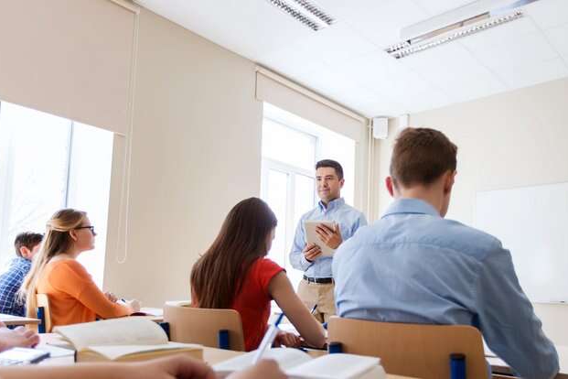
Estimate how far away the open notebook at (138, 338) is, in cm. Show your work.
Edge pixels: (71, 345), (201, 346)
Real size across the line of sight ≈ 24.1 cm
Size in pixels = sqrt((201 - 71)^2 + (346 - 345)^2) = 130 px
Focal length ≈ 530 px
Distance = focal length * real size / size in pixels = 530 * 24.1 / 130 = 98.3 cm
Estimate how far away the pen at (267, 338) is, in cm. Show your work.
Edge pixels: (282, 312), (255, 363)
Real size across the line of sight ≈ 6.9 cm
Size in pixels = sqrt((282 - 255)^2 + (363 - 312)^2) = 58 px
Distance = focal length * real size / size in pixels = 530 * 6.9 / 58 = 63.1 cm
